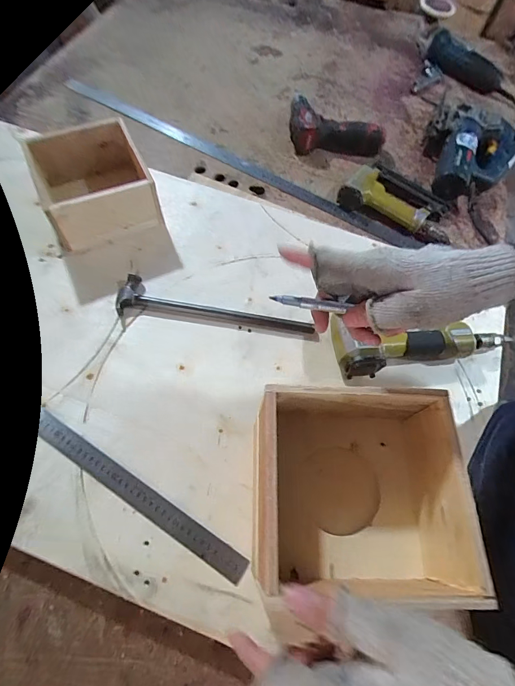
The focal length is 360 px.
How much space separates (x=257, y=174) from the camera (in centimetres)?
74.7

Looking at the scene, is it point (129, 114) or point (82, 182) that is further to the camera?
point (129, 114)

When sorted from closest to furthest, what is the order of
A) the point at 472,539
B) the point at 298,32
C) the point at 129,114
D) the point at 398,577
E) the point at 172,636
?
the point at 472,539, the point at 398,577, the point at 172,636, the point at 129,114, the point at 298,32

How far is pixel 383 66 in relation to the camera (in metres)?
0.873

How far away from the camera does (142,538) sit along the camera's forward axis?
0.430 meters

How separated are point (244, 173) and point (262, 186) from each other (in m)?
0.050

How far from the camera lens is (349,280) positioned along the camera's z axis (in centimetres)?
30.8

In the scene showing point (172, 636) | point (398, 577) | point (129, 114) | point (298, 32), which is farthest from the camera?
point (298, 32)

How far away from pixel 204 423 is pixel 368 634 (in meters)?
0.315

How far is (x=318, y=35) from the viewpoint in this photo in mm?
960

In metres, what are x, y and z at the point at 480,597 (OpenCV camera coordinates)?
(0.161, 0.183, 0.262)

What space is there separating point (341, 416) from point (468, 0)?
6.899 feet

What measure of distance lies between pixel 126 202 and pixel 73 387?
301 millimetres

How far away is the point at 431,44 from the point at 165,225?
0.788 m

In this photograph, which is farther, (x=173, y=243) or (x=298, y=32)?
(x=298, y=32)

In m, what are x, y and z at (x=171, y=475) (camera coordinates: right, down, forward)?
(-0.108, 0.168, 0.460)

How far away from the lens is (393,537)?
0.349 m

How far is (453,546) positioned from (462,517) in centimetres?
2.7

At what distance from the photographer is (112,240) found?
0.604 metres

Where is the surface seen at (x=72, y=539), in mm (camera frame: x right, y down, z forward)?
(-215, 228, 422)

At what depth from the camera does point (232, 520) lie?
445 mm

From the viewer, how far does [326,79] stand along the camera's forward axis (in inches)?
34.32

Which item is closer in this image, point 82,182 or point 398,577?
point 398,577
